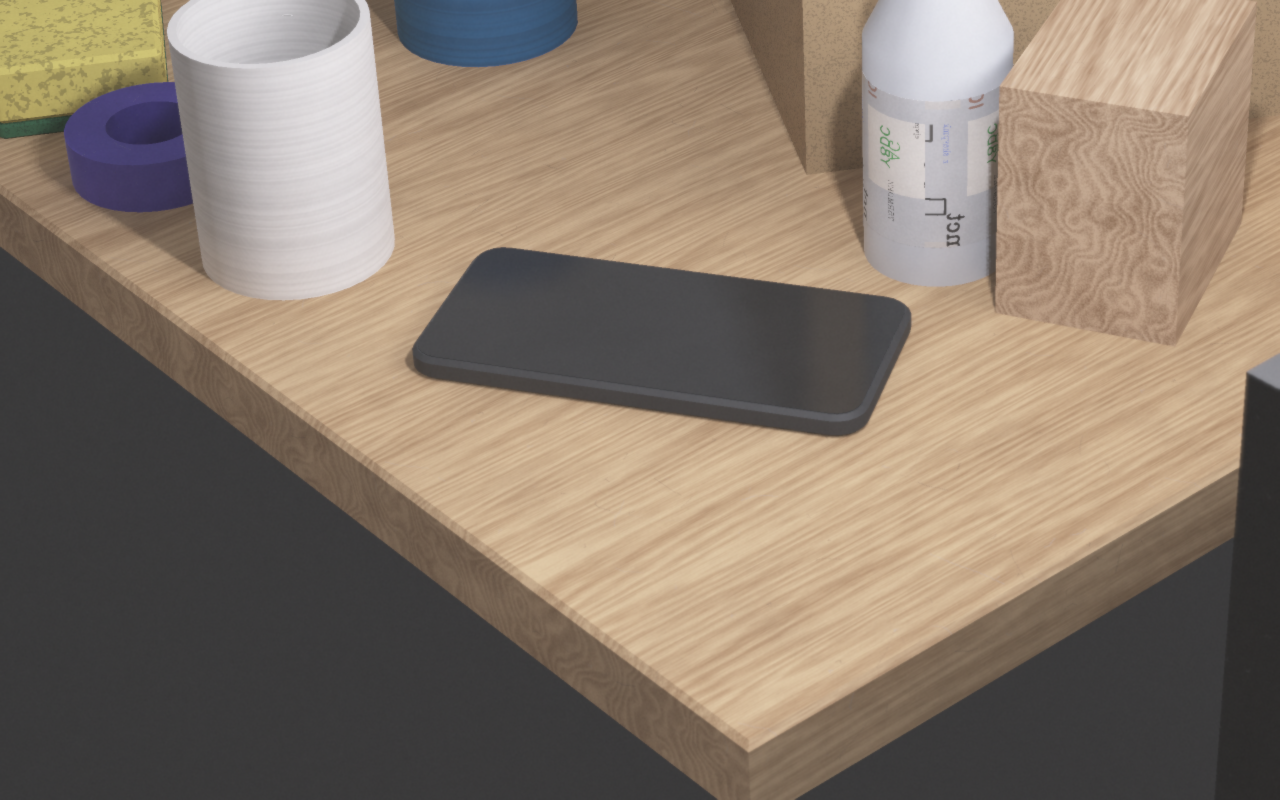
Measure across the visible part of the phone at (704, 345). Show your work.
Real size ~ 15.1 cm
Edges: (437, 311), (891, 370)
Size in pixels = sqrt((891 - 437)**2 + (370 - 311)**2) = 458 px
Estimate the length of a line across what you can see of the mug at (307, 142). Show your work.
Real size ~ 6.5 cm
Edges: (186, 156), (382, 134)
Size in pixels = sqrt((382 - 186)**2 + (156 - 134)**2) = 197 px
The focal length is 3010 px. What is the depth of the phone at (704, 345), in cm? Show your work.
Distance from the camera = focal length * real size / size in pixels = 3010 * 15.1 / 458 = 99.2 cm
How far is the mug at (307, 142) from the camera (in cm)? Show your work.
Distance from the camera = focal length * real size / size in pixels = 3010 * 6.5 / 197 = 99.3 cm
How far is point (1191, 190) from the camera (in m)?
0.933
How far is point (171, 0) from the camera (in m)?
1.199
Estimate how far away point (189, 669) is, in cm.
222.6
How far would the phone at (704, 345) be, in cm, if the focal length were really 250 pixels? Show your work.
Distance from the camera = focal length * real size / size in pixels = 250 * 15.1 / 458 = 8.2 cm
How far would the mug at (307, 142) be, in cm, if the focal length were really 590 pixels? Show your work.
Distance from the camera = focal length * real size / size in pixels = 590 * 6.5 / 197 = 19.5 cm
